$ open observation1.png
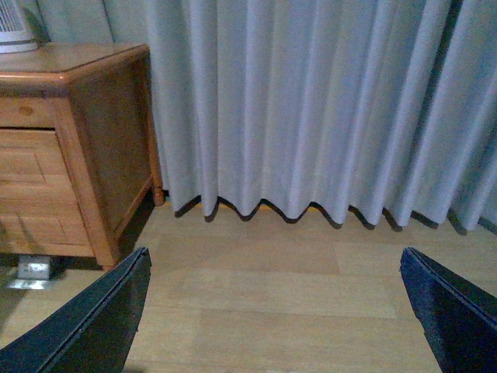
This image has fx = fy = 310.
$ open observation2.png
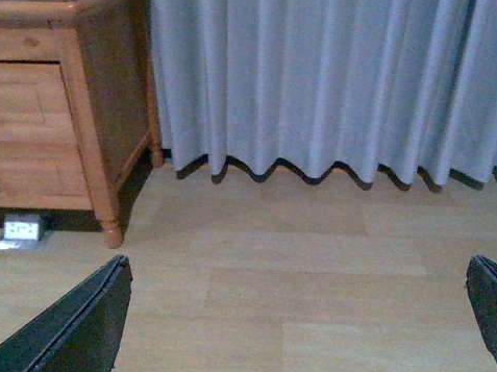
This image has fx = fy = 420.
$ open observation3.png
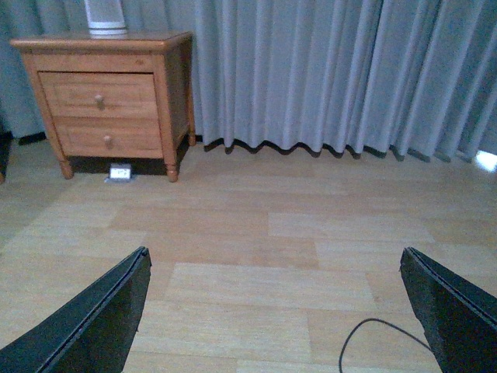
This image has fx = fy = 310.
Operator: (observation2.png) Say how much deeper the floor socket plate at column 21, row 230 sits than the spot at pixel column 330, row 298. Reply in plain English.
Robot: About 0.169 metres.
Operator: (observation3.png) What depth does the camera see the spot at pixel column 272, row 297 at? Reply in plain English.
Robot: The spot at pixel column 272, row 297 sits about 0.752 metres away.
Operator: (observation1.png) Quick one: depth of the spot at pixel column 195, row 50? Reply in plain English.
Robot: The spot at pixel column 195, row 50 sits about 0.726 metres away.
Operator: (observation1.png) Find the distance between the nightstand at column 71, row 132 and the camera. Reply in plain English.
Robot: Estimated at 0.514 metres.
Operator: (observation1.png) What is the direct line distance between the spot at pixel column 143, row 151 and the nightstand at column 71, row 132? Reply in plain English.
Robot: Around 0.324 metres, point to point.
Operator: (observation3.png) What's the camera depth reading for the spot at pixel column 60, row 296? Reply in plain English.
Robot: About 0.742 metres from the camera.
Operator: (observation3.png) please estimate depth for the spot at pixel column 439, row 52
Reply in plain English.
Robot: About 1.107 metres.
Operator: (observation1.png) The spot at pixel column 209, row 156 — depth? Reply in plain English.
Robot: Somewhere near 0.873 metres.
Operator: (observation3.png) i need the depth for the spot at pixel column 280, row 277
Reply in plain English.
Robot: 0.810 metres, roughly.
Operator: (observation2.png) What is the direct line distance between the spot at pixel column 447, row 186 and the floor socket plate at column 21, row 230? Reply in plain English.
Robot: 1.090 metres or so.
